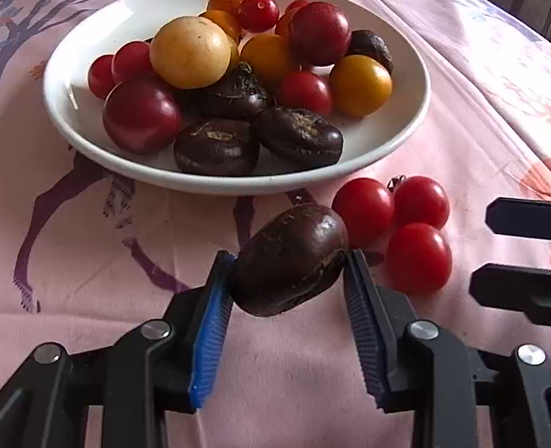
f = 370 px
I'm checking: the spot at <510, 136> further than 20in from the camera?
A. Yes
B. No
B
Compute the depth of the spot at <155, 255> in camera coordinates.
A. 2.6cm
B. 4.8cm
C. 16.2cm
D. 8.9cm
C
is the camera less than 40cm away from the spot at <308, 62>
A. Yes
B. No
A
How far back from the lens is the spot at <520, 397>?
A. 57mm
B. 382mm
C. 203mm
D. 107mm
A
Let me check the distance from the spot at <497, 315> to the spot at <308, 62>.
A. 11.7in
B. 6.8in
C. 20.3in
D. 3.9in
B
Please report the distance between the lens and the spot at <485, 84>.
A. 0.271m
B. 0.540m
A
